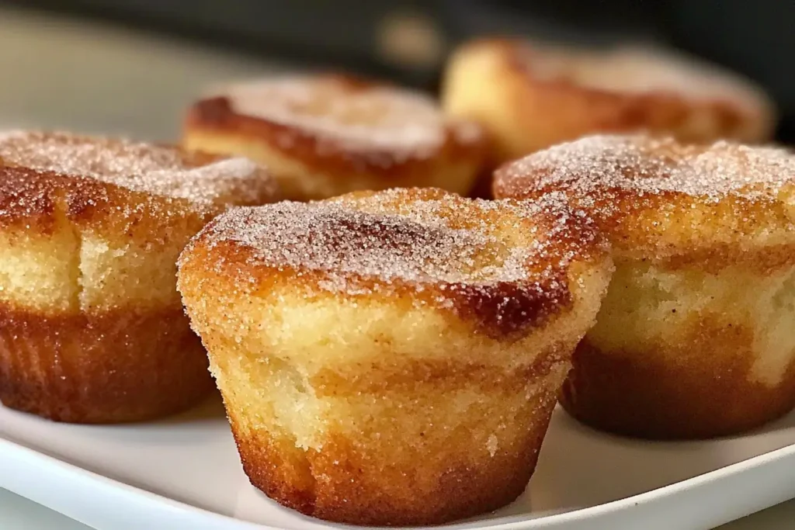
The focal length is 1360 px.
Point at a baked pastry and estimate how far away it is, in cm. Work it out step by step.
Position in the image: (597, 96)
Edge pixels: (444, 87), (771, 105)
Span in pixels = √((771 - 444)² + (105 - 87)²) = 327 px
True span ≈ 7.0 cm
Depth = focal length · true span / span in pixels = 1360 · 7.0 / 327 = 29.1 cm
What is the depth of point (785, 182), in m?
0.166
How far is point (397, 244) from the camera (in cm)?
15.1
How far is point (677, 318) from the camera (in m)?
0.164
